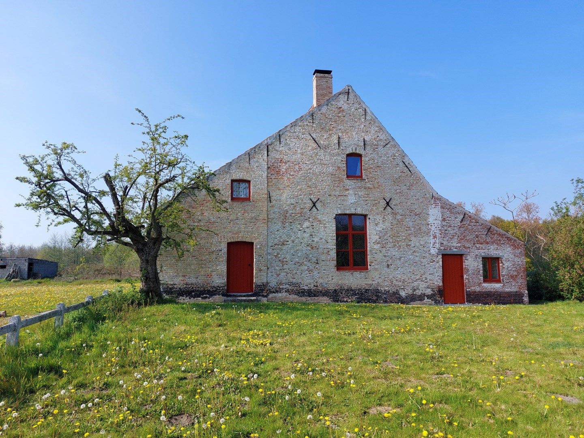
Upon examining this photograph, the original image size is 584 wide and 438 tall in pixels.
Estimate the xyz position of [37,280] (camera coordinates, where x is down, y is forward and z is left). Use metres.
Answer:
(4.94, 27.66, 20.47)

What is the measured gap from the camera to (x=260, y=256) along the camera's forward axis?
13.3 meters

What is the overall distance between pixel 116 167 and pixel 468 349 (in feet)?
34.5

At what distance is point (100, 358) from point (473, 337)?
734cm

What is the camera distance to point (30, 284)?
25.9m

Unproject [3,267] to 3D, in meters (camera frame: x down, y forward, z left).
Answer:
(4.26, 30.22, 25.32)

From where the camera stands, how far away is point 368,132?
48.1 ft

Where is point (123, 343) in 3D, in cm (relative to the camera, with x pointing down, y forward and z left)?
(232, 641, 314)

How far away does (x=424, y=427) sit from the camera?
3.77m

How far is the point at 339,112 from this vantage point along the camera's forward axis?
14539 millimetres

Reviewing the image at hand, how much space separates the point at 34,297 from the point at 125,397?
14.7 m

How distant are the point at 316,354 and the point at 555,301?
14.2m

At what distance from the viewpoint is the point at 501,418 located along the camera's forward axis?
13.0 ft

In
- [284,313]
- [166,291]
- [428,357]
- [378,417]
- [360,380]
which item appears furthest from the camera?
[166,291]

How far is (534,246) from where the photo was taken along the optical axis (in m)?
29.5

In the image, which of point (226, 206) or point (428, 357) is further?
point (226, 206)

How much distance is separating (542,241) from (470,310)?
23.4 meters

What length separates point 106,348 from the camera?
243 inches

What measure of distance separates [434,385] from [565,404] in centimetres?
152

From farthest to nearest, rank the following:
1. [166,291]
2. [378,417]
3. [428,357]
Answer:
[166,291]
[428,357]
[378,417]

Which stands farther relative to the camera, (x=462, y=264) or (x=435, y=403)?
(x=462, y=264)

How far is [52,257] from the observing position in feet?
125

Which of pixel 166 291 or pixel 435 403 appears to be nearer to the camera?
pixel 435 403
